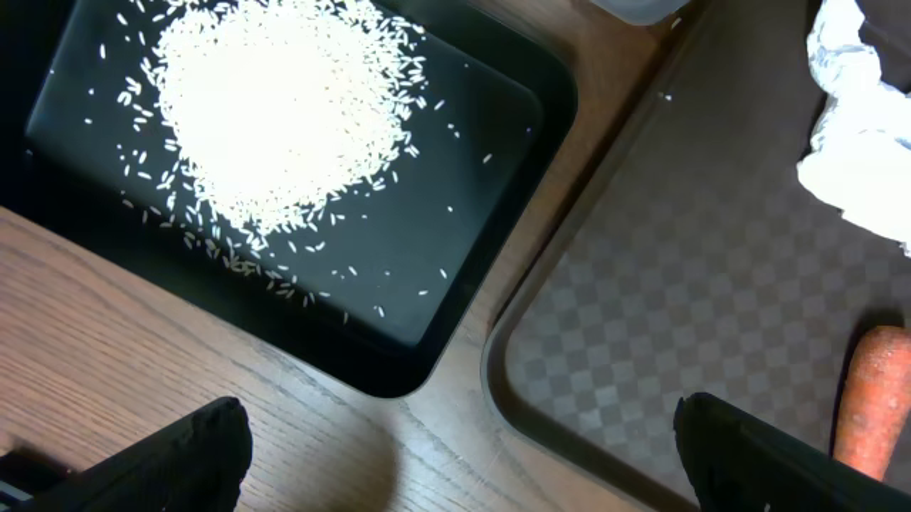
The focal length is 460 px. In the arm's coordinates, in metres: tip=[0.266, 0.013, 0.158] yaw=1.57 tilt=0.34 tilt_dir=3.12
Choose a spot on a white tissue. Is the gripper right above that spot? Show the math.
White tissue: at (856, 169)
Where the gripper would land: (455, 283)
Gap right in the image ≈ 0.212 m
Gap up in the image ≈ 0.065 m
Image right, in the arm's axes = (cos(yaw), sin(yaw)) = (cos(1.57), sin(1.57)) = (0.001, 1.000)
Image up, in the arm's axes = (-sin(yaw), cos(yaw)) = (-1.000, 0.001)
Move = gap right · image right + gap up · image up = 0.212 · (0.001, 1.000) + 0.065 · (-1.000, 0.001) = (-0.065, 0.212) m
Goal = tip + move = (0.266, 0.013) + (-0.065, 0.212) = (0.201, 0.225) m
Length of the move = √((-0.065)² + 0.212²) = 0.222 m
Lined up (within 0.02 m)? 0.222 ≥ 0.02, so no
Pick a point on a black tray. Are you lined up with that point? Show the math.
Black tray: at (501, 80)
Where the gripper would land: (455, 283)
Gap right in the image ≈ 0.023 m
Gap up in the image ≈ 0.111 m
Image right, in the arm's axes = (cos(yaw), sin(yaw)) = (cos(1.57), sin(1.57)) = (0.001, 1.000)
Image up, in the arm's axes = (-sin(yaw), cos(yaw)) = (-1.000, 0.001)
Move = gap right · image right + gap up · image up = 0.023 · (0.001, 1.000) + 0.111 · (-1.000, 0.001) = (-0.111, 0.023) m
Goal = tip + move = (0.266, 0.013) + (-0.111, 0.023) = (0.155, 0.036) m
Length of the move = √((-0.111)² + 0.023²) = 0.113 m
Lined up (within 0.02 m)? 0.113 ≥ 0.02, so no
